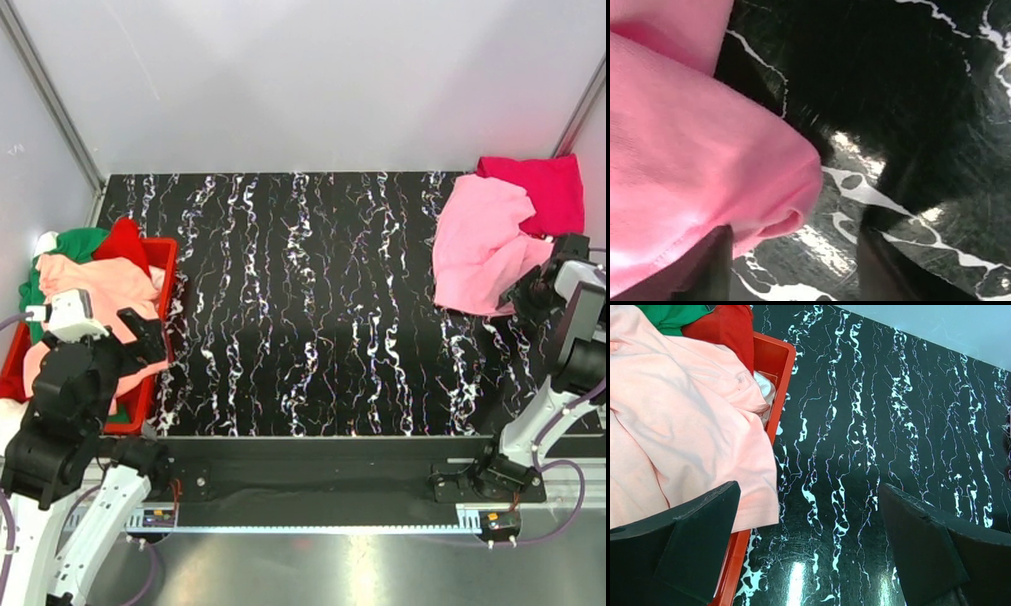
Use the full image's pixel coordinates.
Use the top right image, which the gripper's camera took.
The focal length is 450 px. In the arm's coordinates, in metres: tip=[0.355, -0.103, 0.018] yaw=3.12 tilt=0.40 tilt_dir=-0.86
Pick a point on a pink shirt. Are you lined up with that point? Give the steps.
Pink shirt: pixel (635, 162)
Spot straight below the gripper: (794, 233)
Gap right in the image ~ -0.039 m
Gap up in the image ~ 0.035 m
Image right, in the arm's axes = (cos(yaw), sin(yaw)) = (cos(3.12), sin(3.12)) = (-1.000, 0.022)
Image up, in the arm's axes = (-sin(yaw), cos(yaw)) = (-0.022, -1.000)
Move = gap right * image right + gap up * image up = -0.039 * (-1.000, 0.022) + 0.035 * (-0.022, -1.000) = (0.038, -0.036) m
New position = tip + move = (0.355, -0.103) + (0.038, -0.036) = (0.393, -0.139) m
Distance to move = sqrt(0.038**2 + (-0.036)**2) = 0.052 m
Lined up (within 0.02 m)? 0.052 >= 0.02, so no
